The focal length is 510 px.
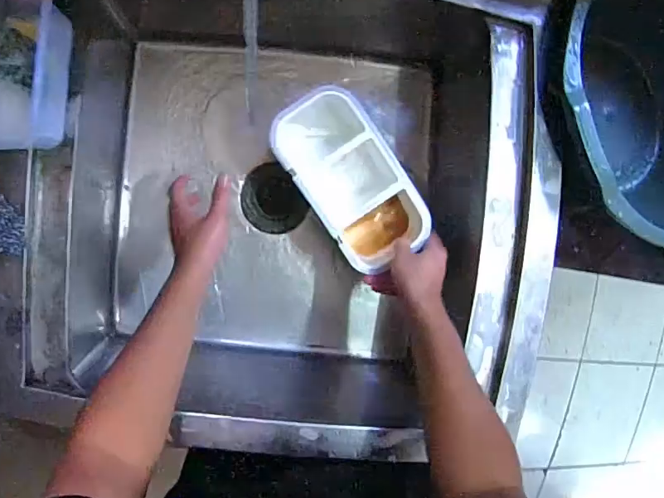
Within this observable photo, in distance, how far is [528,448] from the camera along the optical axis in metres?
1.435

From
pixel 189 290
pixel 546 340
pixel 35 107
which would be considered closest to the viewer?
pixel 35 107

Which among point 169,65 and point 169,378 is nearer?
point 169,378

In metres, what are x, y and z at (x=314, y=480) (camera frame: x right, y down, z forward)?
(-0.010, 0.268, 0.554)

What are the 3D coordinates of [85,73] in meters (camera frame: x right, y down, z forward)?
(-0.363, -0.279, 0.682)

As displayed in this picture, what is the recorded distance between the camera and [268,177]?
0.790 metres

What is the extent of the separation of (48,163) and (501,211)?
54.1 cm

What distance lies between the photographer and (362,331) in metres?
0.814

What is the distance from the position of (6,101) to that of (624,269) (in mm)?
890

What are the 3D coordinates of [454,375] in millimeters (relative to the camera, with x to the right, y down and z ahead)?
(133, 128, 515)

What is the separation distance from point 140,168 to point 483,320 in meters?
0.539

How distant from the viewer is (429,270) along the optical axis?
1.987 feet

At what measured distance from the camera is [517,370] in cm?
59.8

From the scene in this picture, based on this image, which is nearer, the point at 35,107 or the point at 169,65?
the point at 35,107

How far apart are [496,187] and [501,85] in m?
0.127

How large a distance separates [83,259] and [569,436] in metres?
1.489

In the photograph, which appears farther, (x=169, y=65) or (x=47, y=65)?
(x=169, y=65)

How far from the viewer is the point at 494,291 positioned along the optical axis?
610 mm

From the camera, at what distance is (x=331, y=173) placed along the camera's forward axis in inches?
26.30

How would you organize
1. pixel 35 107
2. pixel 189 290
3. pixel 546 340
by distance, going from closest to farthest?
pixel 35 107
pixel 189 290
pixel 546 340

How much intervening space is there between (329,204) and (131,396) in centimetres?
34.5

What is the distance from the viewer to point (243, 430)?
0.558m

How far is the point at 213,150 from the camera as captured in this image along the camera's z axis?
0.756m
